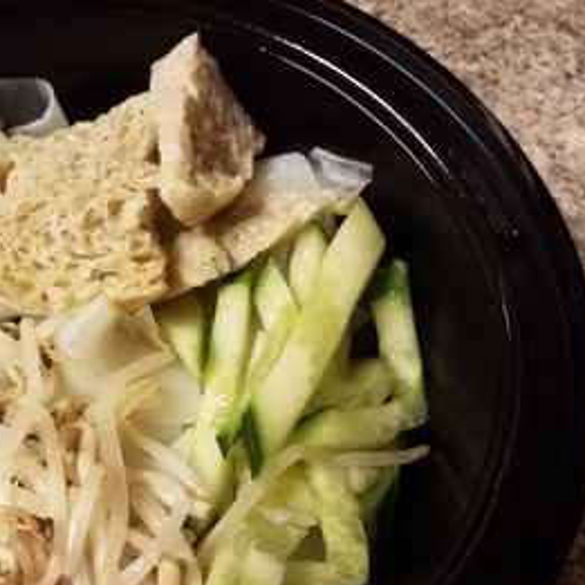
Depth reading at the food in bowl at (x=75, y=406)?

38.8 cm

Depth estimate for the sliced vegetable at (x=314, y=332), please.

38.1 cm

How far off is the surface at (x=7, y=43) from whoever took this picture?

40.8 cm

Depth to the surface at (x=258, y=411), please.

37.5 cm

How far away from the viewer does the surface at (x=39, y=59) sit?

41.4 cm

